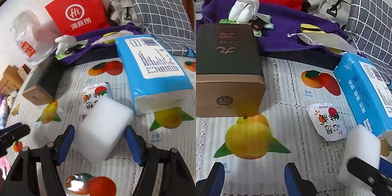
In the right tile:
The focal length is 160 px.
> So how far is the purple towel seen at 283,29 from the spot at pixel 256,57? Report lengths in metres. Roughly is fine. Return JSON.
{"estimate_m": 0.22}
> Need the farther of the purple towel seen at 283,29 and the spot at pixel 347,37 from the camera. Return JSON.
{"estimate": "spot at pixel 347,37"}
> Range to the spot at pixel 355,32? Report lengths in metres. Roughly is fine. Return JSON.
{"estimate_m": 0.41}
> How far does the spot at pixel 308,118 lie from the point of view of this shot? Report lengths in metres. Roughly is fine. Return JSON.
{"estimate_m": 0.22}
